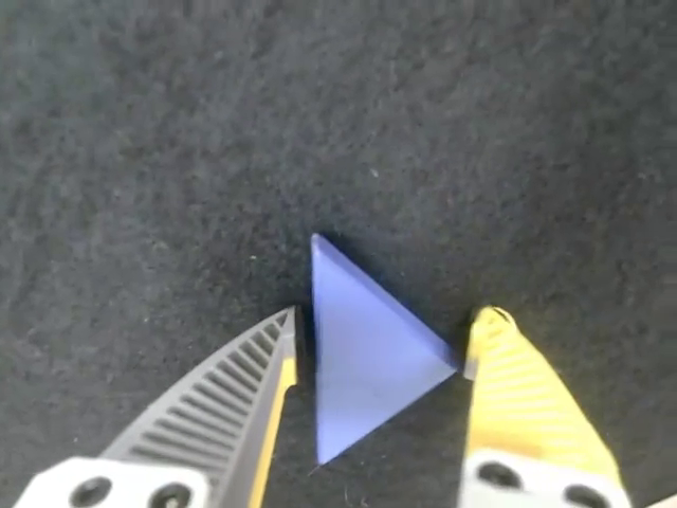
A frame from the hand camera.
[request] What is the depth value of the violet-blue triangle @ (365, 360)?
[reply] Depth: 11.3 centimetres.
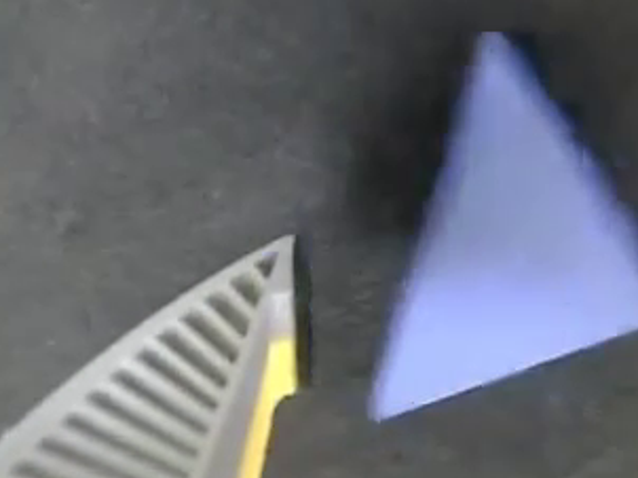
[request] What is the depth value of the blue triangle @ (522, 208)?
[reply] Depth: 12.2 centimetres.
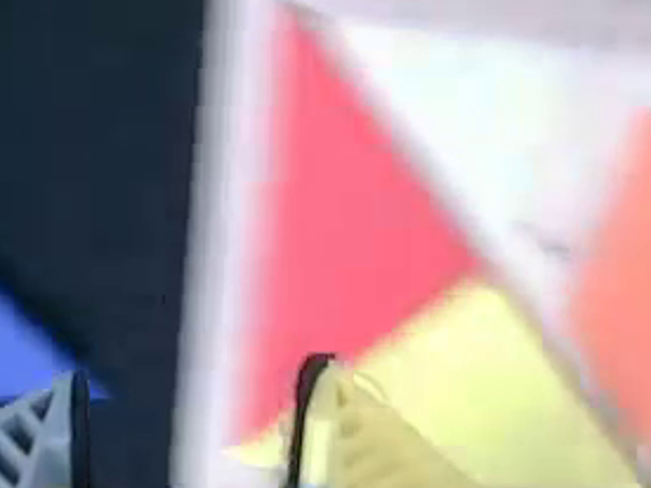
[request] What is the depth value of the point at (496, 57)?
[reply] Depth: 22.2 centimetres.
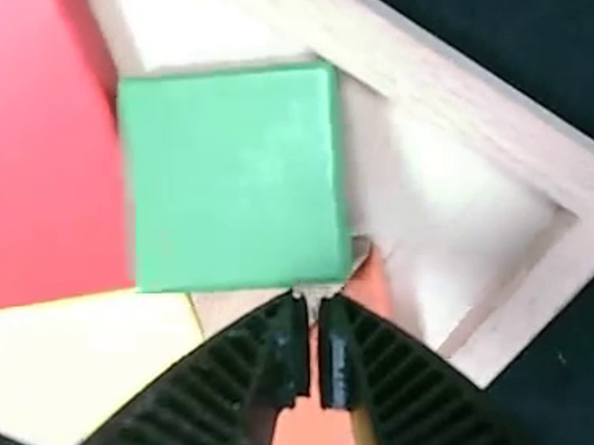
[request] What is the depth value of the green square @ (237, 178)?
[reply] Depth: 12.6 centimetres.
